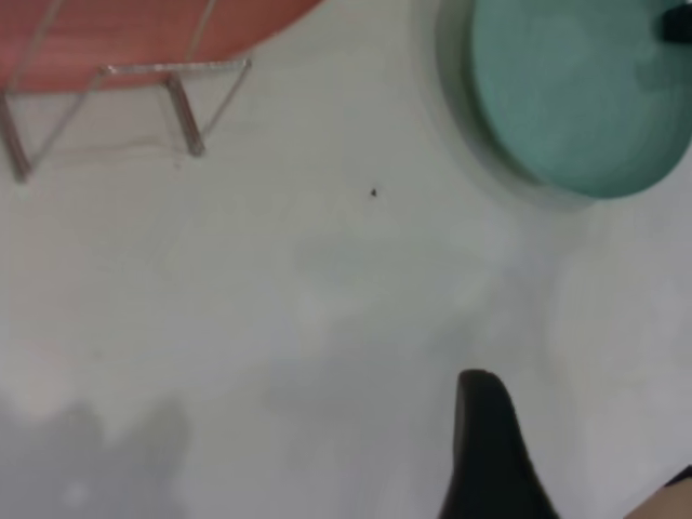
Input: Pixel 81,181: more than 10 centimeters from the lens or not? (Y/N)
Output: Y
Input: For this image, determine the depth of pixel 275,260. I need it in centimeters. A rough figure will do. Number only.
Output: 36
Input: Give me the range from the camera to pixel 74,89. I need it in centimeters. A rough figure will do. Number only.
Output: 32
